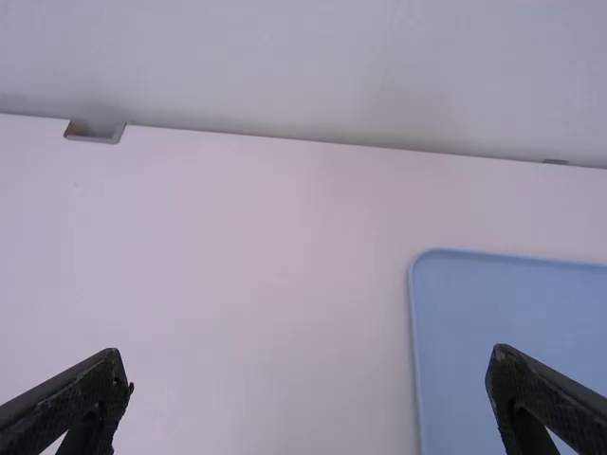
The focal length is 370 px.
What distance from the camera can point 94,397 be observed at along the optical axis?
0.268 ft

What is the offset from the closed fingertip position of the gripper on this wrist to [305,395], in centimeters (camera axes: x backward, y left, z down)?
(-21.1, 0.0, 10.0)

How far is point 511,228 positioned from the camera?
405 mm

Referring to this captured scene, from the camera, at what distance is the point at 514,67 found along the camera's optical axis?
1.228ft

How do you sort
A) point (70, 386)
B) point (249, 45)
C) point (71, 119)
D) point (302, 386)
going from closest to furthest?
point (70, 386) → point (302, 386) → point (249, 45) → point (71, 119)

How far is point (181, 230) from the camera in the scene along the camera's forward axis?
0.375m

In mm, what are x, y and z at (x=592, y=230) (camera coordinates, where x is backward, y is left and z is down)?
(-413, -322, -1)

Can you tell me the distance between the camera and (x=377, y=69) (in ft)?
1.267

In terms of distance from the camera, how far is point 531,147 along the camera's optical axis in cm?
46.5

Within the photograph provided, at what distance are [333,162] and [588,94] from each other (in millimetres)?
283

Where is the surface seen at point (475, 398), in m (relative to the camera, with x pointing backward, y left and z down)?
(-0.312, -0.144, 0.141)

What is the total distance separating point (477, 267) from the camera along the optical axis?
37.5cm

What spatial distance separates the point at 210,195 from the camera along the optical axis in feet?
1.306

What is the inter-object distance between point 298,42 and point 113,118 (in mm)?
256

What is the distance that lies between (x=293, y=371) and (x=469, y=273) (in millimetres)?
199

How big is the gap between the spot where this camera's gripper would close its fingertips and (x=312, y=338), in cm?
24.2

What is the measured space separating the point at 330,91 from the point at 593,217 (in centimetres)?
33.3

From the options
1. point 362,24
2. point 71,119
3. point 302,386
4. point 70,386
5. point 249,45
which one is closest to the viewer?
point 70,386

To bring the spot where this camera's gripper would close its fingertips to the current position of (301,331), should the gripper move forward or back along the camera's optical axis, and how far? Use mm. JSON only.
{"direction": "forward", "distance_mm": 237}

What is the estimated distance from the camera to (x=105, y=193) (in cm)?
39.0

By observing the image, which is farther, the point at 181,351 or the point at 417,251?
the point at 417,251

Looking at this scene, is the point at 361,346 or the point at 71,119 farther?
the point at 71,119

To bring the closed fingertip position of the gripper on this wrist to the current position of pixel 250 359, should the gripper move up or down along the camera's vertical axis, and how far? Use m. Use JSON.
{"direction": "down", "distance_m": 0.074}

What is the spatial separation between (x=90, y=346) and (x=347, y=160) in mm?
319

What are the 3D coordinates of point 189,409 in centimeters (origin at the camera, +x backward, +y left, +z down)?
(-29.4, 9.2, 14.2)

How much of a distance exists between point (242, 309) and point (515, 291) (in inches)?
10.49

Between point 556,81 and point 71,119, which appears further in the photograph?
point 71,119
